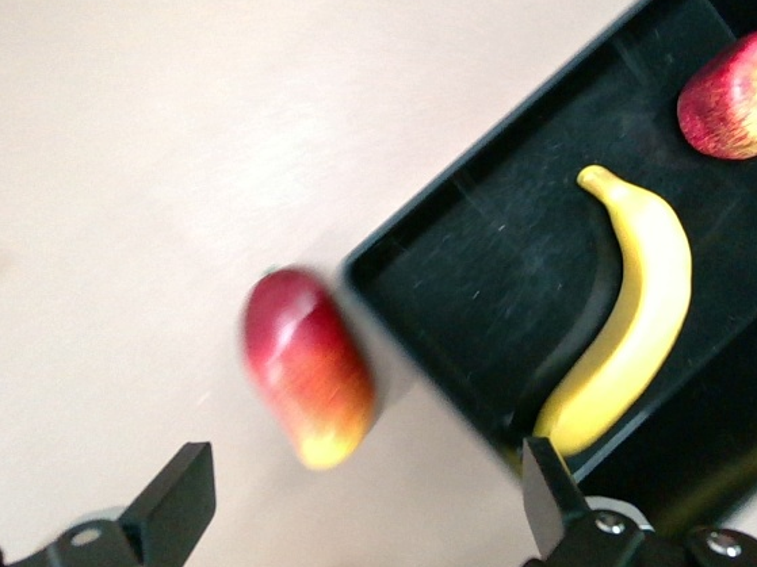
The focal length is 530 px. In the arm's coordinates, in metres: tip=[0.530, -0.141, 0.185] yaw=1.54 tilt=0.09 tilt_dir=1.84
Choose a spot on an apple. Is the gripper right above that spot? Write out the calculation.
Apple: pixel (750, 99)
Going straight down, the gripper lands at: (366, 330)
Gap right in the image ~ 0.225 m
Gap up in the image ~ 0.138 m
Image right, in the arm's axes = (cos(yaw), sin(yaw)) = (cos(1.54), sin(1.54)) = (0.031, 1.000)
Image up, in the arm's axes = (-sin(yaw), cos(yaw)) = (-1.000, 0.031)
Move = gap right * image right + gap up * image up = 0.225 * (0.031, 1.000) + 0.138 * (-1.000, 0.031) = (-0.131, 0.229) m
Goal = tip + move = (0.530, -0.141) + (-0.131, 0.229) = (0.399, 0.088) m
Distance to move = sqrt((-0.131)**2 + 0.229**2) = 0.264 m
Lined up (within 0.02 m)? 0.264 >= 0.02, so no
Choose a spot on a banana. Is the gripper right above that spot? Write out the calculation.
Banana: pixel (615, 368)
Going straight down, the gripper lands at: (366, 330)
Gap right in the image ~ 0.149 m
Gap up in the image ~ -0.020 m
Image right, in the arm's axes = (cos(yaw), sin(yaw)) = (cos(1.54), sin(1.54)) = (0.031, 1.000)
Image up, in the arm's axes = (-sin(yaw), cos(yaw)) = (-1.000, 0.031)
Move = gap right * image right + gap up * image up = 0.149 * (0.031, 1.000) + (-0.020) * (-1.000, 0.031) = (0.025, 0.148) m
Goal = tip + move = (0.530, -0.141) + (0.025, 0.148) = (0.555, 0.007) m
Distance to move = sqrt(0.025**2 + 0.148**2) = 0.150 m
Lined up (within 0.02 m)? 0.150 >= 0.02, so no
